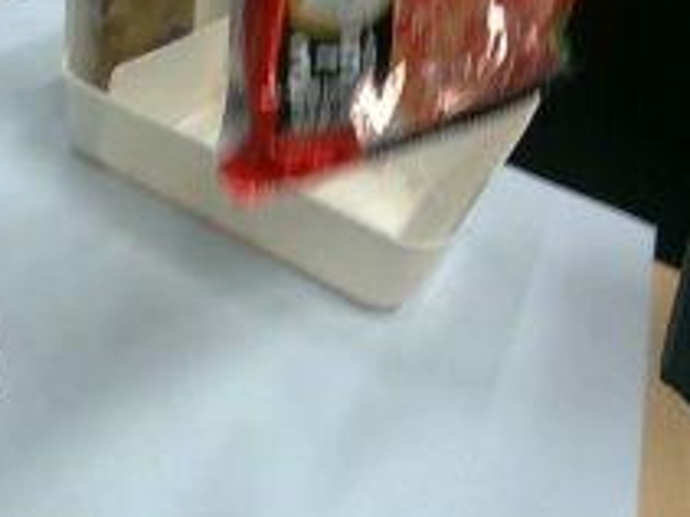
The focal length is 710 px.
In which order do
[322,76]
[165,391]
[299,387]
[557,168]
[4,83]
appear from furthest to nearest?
1. [557,168]
2. [4,83]
3. [299,387]
4. [165,391]
5. [322,76]

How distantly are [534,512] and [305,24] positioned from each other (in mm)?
227

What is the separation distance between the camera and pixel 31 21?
1.601 feet

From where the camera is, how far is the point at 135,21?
1.179 feet

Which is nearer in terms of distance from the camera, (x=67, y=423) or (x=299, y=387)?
(x=67, y=423)

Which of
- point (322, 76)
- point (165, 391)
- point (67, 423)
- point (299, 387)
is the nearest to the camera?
point (322, 76)

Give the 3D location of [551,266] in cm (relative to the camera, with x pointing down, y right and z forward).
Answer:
(0.4, 12.1, 44.1)

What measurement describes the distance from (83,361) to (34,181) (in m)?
0.124

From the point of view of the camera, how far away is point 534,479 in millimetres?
315

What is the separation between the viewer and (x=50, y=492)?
241 millimetres

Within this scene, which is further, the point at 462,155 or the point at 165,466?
the point at 462,155

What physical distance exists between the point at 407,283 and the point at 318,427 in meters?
0.086

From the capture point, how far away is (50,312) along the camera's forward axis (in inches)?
11.74

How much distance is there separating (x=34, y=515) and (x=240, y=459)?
7.7 cm

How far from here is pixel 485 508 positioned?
0.970 ft

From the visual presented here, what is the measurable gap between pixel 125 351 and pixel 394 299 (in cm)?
13.2

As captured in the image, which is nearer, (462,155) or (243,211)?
(243,211)

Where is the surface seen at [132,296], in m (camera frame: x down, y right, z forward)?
(0.017, -0.098, 0.320)

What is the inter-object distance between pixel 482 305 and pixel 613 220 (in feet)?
0.538

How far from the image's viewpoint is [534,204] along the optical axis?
0.492m

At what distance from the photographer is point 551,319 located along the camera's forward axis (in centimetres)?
40.3

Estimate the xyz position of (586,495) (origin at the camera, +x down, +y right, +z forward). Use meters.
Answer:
(0.099, 0.100, 0.317)

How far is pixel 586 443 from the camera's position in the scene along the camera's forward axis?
0.340 metres
